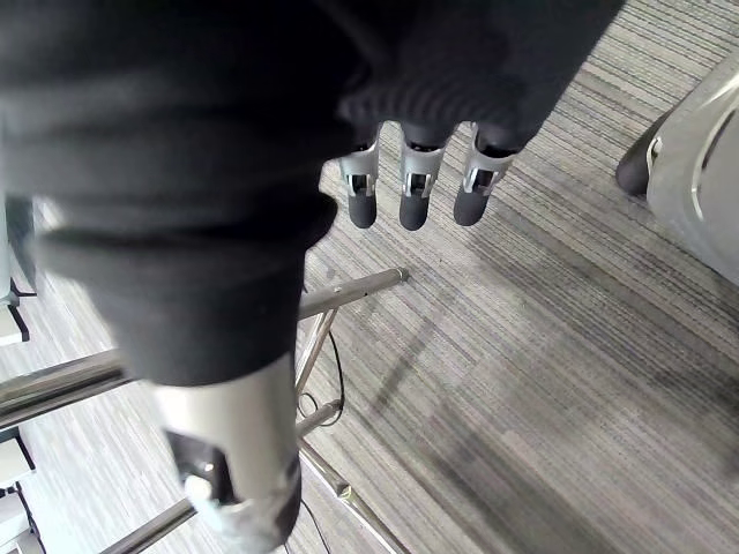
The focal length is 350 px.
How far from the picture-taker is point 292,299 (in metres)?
0.073

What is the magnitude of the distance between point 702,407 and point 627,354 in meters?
0.113

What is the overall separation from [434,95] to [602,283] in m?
0.581

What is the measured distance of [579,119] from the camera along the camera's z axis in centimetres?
50.6

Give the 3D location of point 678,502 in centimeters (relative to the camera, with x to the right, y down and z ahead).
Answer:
(48.3, 32.1, 52.0)

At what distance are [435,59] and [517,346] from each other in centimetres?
62.7

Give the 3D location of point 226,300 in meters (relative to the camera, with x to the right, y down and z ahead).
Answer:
(-0.023, 0.002, 0.061)

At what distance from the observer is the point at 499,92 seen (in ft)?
0.233

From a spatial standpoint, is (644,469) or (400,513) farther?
(400,513)

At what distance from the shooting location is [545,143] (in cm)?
53.6

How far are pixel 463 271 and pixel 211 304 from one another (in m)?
0.621

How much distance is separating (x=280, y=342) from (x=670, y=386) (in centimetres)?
64.7

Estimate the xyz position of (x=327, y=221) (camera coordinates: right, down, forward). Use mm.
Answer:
(-7, -14, 70)

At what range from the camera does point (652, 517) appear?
542 millimetres

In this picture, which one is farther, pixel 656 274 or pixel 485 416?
pixel 485 416

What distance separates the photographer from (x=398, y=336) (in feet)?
2.435

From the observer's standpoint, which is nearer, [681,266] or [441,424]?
[681,266]

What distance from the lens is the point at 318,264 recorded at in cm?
83.4

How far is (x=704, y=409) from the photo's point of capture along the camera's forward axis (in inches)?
19.11

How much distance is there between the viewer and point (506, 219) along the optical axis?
0.586m

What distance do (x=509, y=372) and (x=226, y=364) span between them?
2.119 feet
